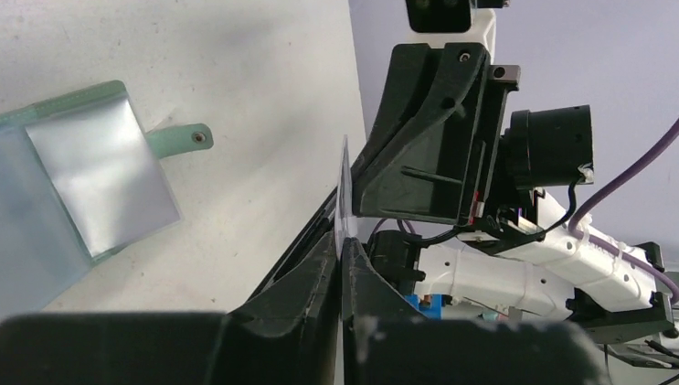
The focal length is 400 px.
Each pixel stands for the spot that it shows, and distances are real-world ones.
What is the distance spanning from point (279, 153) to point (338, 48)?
0.244 m

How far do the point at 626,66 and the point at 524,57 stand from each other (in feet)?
0.479

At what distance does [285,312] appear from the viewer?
7.7cm

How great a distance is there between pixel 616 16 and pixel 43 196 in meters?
0.700

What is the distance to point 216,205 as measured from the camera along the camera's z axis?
0.376 m

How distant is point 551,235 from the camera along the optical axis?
1.169 feet

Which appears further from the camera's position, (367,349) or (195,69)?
(195,69)

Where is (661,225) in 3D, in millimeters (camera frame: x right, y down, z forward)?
(590, 60, 693)

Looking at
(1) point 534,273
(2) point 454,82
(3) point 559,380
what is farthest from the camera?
(1) point 534,273

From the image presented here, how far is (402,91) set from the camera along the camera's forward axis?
0.718 ft

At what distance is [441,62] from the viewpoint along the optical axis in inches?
8.50

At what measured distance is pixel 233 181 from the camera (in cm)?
39.9

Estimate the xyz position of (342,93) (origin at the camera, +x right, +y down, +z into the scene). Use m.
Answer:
(0.005, -0.159, 0.643)

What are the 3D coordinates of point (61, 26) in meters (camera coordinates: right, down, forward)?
(-0.166, -0.100, 0.243)

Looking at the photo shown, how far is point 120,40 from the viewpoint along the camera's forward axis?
279 mm

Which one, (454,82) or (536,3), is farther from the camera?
(536,3)

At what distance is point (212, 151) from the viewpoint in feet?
1.213

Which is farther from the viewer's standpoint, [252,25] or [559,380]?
[252,25]

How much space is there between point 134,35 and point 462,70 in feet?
0.761

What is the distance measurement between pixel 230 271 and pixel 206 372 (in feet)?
1.270

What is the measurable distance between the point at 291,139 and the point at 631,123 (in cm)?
53.5

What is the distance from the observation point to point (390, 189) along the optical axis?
0.186 metres

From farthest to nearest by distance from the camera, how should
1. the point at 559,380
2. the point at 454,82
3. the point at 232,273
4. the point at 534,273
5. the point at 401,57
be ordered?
the point at 534,273 > the point at 232,273 > the point at 401,57 > the point at 454,82 > the point at 559,380
